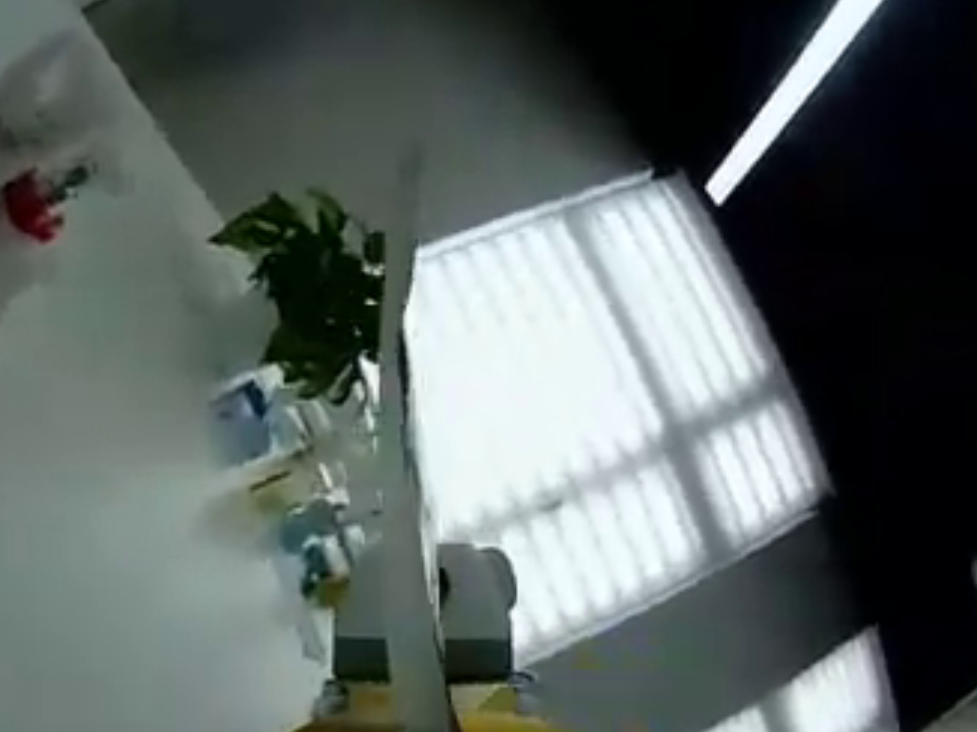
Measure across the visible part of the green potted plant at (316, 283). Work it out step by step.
True size: about 37.0 cm
Edges: (281, 194), (356, 383)
Size in pixels = sqrt((356 - 281)^2 + (383 - 194)^2) = 203 px
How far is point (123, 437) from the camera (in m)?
0.547
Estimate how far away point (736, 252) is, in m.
2.602
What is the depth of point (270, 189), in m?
2.536
